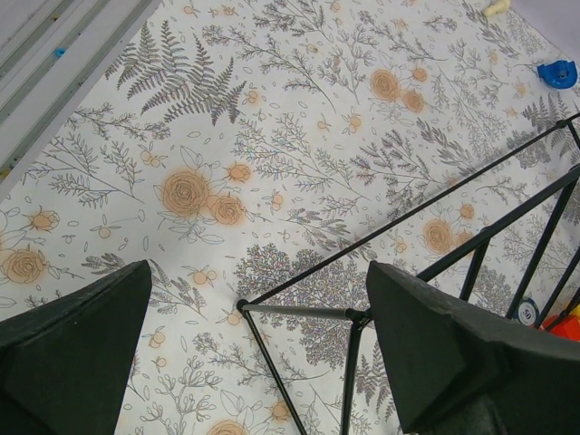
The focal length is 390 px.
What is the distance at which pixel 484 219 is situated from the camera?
1.563ft

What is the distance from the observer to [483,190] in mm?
484

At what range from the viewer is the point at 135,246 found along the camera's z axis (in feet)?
1.067

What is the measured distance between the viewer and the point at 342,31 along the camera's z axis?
45.0 centimetres

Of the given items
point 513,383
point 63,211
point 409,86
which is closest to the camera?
point 513,383

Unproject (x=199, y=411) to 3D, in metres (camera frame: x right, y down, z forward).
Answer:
(-0.076, 0.164, 0.320)

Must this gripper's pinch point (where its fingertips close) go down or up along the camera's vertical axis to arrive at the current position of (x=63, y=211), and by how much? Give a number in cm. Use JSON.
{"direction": "up", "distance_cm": 2.5}

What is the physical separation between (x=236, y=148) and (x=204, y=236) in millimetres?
92

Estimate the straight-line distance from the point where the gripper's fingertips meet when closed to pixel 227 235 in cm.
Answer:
21.4

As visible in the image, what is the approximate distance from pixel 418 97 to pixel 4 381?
0.488 m

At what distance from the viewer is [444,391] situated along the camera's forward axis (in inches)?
3.53

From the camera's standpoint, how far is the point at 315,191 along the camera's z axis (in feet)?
1.311

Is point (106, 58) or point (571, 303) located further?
point (571, 303)

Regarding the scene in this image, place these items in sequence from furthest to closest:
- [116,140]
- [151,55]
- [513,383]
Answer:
1. [151,55]
2. [116,140]
3. [513,383]

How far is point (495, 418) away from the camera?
7.1 centimetres

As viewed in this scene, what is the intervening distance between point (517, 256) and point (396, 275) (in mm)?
434

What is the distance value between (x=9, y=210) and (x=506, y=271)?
516 millimetres

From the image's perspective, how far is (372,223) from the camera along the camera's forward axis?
0.417 meters

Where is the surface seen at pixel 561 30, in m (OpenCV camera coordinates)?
(0.390, -0.270, 0.587)

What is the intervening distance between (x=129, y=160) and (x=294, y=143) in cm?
16.3

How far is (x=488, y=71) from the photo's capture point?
0.527 meters

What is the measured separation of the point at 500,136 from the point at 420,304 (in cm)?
48.8

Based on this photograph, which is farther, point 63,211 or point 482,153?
point 482,153

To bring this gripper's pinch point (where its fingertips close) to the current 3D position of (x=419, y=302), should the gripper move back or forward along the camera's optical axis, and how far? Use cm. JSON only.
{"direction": "back", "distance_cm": 4.5}

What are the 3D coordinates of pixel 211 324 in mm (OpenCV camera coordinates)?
(-69, 94, 337)

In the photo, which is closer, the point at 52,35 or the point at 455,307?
the point at 455,307

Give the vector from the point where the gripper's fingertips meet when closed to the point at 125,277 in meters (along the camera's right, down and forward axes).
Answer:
(-0.040, -0.001, -0.028)
